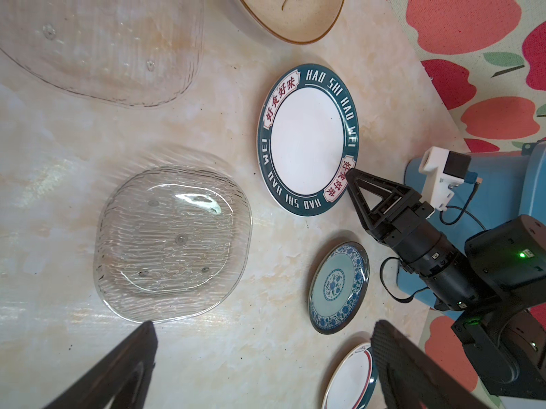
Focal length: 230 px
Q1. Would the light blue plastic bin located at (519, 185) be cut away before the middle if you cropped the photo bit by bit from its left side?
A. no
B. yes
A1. A

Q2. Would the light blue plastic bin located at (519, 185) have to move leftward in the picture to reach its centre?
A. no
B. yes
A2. B

